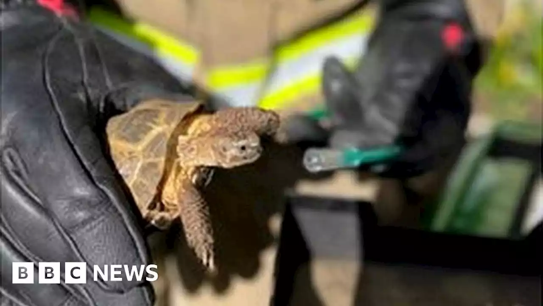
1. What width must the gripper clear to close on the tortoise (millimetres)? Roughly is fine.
75 millimeters.
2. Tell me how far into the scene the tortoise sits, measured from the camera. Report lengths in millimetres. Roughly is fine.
947 millimeters.
